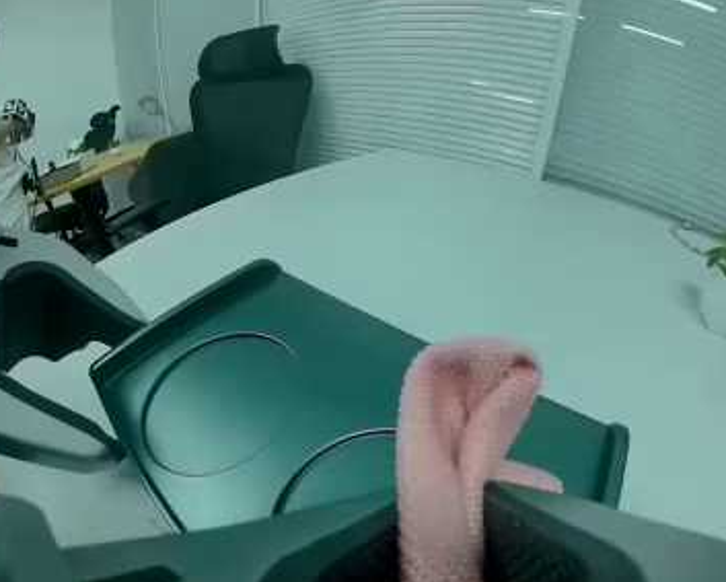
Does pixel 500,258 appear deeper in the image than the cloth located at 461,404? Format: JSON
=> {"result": true}
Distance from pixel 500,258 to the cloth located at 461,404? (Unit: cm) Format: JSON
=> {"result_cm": 29.8}
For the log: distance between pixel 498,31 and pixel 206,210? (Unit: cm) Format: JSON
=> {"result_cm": 72.4}
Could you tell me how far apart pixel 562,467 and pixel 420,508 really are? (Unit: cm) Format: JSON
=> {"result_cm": 6.9}
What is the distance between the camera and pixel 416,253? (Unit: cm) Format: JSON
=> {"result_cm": 36.8}
